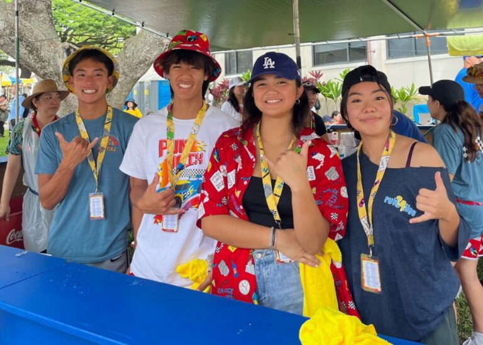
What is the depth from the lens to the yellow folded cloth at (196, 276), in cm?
185.4
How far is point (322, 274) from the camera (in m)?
1.526
